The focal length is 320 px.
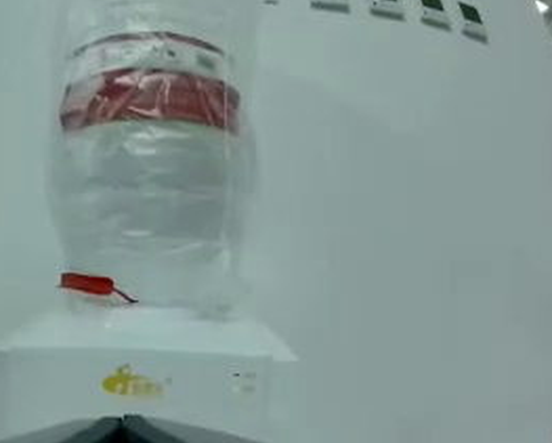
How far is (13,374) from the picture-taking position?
0.203 m

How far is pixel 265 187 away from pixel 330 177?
0.128m

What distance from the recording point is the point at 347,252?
63.6cm

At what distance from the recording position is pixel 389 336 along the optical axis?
653 millimetres

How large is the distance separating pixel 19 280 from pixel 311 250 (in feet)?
1.819

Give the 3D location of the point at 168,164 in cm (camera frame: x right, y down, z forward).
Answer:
(-10.2, -5.9, 30.5)

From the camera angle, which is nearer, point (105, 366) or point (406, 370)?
point (105, 366)

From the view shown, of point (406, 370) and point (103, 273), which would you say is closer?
point (103, 273)

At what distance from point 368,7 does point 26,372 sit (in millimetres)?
922

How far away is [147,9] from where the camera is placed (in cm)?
31.8

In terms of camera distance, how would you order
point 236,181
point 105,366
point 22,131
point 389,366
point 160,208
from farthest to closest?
point 389,366 → point 22,131 → point 236,181 → point 160,208 → point 105,366

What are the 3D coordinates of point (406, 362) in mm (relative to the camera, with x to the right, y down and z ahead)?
(283, 272, 663)

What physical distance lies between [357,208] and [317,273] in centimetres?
14.5

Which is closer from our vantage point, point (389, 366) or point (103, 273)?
point (103, 273)

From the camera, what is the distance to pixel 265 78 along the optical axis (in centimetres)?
62.0

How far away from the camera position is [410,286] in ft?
2.219

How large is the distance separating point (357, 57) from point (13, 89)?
713 millimetres

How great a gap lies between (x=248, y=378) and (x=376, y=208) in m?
0.473

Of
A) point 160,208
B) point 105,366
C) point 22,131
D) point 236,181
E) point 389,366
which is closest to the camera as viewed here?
point 105,366

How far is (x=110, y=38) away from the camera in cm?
29.4

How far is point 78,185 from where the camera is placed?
0.944 feet

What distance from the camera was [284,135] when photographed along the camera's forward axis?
0.619 meters

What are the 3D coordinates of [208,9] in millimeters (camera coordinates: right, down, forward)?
(-59, -257, 355)
